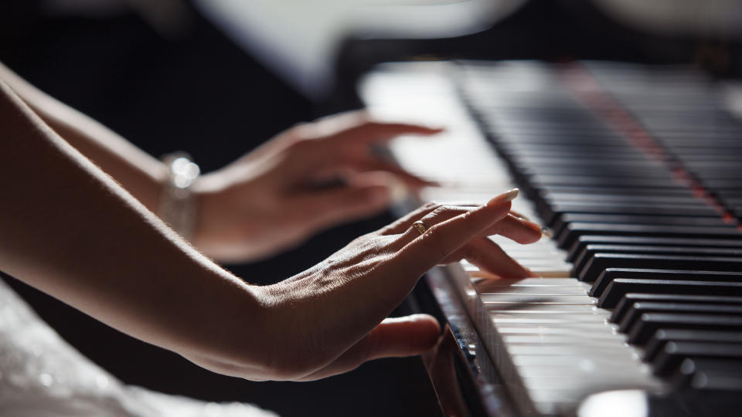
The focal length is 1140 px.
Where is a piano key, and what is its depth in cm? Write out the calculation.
Location: (639, 220)
Opposite edges: (554, 220), (736, 223)
Apparent size = √((736 - 554)² + (223 - 220)²) = 182 px
Actual size ≈ 8.7 cm
Depth = focal length · actual size / apparent size = 1140 · 8.7 / 182 = 54.5 cm
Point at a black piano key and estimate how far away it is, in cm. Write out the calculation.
Location: (645, 232)
Opposite edges: (562, 232), (740, 232)
Apparent size = 740 - 562 = 178 px
Actual size ≈ 8.3 cm
Depth = focal length · actual size / apparent size = 1140 · 8.3 / 178 = 53.2 cm
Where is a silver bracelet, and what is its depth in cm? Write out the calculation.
Location: (179, 194)
Opposite edges: (178, 152), (180, 235)
Apparent size = √((180 - 178)² + (235 - 152)²) = 83 px
Actual size ≈ 5.3 cm
Depth = focal length · actual size / apparent size = 1140 · 5.3 / 83 = 72.8 cm
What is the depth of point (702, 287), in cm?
47.4
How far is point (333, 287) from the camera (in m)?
0.45
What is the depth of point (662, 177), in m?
0.60
